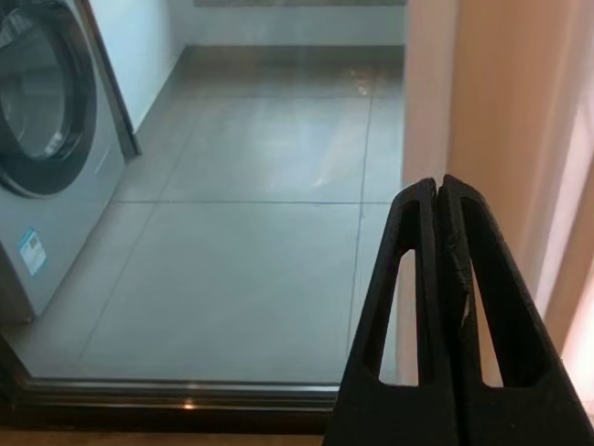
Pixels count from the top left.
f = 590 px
1. Work out how far point (155, 418) is from the camera's viewpoint. Say it as you would aloud.
One hundred sixteen centimetres
2. What is the true 3D distance from point (448, 100) to point (192, 326)? Say it as you would aloud.
Ninety-four centimetres
3. depth from camera for point (570, 18)
Say it as you would aloud.
Forty-one centimetres
4. Please tell me whether point (448, 100) or point (243, 356) is farther from the camera.
Point (243, 356)
5. How far away from the viewer does point (83, 411) sit? Say it as you would aloud.
One hundred eighteen centimetres
